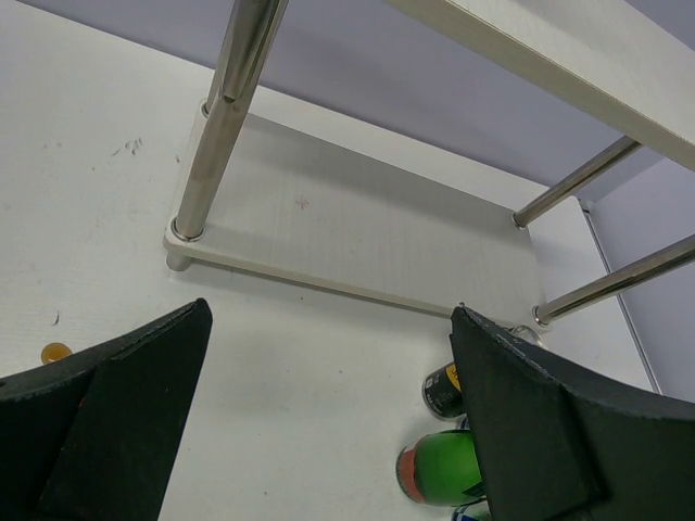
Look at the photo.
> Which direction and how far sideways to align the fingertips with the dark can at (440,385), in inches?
4.4 in to the right.
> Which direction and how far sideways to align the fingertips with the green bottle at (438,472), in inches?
3.6 in to the right.
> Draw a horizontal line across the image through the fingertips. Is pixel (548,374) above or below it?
Below.
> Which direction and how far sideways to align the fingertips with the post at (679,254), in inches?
13.4 in to the right.
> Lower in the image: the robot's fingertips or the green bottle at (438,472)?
The green bottle at (438,472).
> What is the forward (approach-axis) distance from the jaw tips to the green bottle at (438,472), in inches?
0.8 in.
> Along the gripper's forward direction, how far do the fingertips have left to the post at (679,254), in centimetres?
20.1 cm.
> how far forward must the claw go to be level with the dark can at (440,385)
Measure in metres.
0.119 m.
